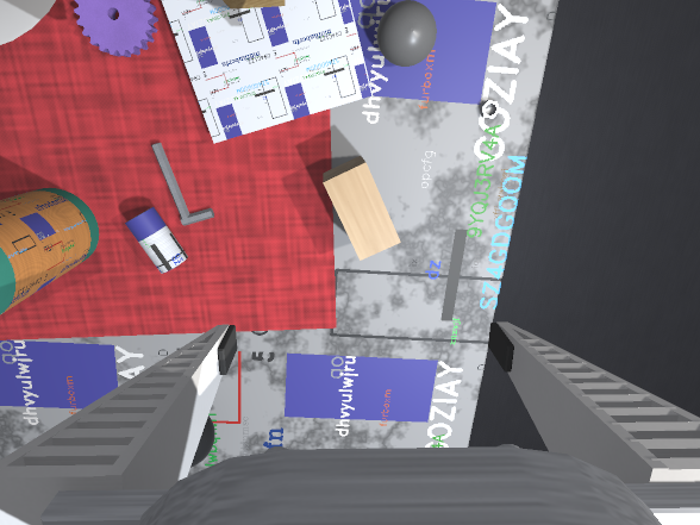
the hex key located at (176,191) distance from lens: 376 millimetres
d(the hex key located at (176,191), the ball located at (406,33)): 213 millimetres
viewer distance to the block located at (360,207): 343 millimetres
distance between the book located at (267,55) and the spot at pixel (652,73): 1040 millimetres
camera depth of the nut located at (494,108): 375 millimetres
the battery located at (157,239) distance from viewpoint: 369 millimetres
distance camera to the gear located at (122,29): 331 millimetres
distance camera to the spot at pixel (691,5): 994 millimetres
